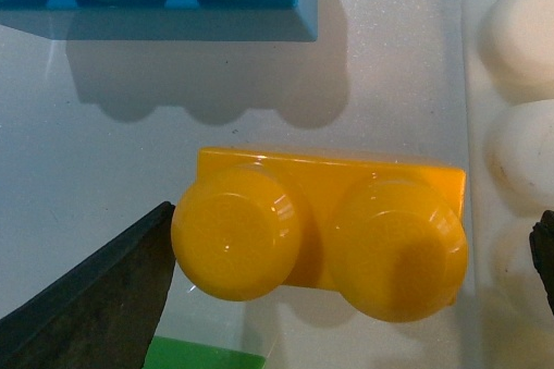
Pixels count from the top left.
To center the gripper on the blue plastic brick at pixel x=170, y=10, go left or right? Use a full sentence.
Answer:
Relative to the gripper, the blue plastic brick at pixel x=170, y=10 is on the left.
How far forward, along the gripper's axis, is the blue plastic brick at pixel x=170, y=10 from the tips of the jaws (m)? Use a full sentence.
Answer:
Ignoring sideways offset, the blue plastic brick at pixel x=170, y=10 is ahead of the fingertips along the gripper's axis by 0.030 m.
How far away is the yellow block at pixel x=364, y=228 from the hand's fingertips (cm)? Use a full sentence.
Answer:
The yellow block at pixel x=364, y=228 is located 2.2 cm from the end effector's fingertips.
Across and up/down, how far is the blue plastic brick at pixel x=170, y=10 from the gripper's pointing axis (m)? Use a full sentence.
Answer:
To line the gripper up with the blue plastic brick at pixel x=170, y=10 in its own frame, it should move 0.045 m to the left and 0.041 m up.
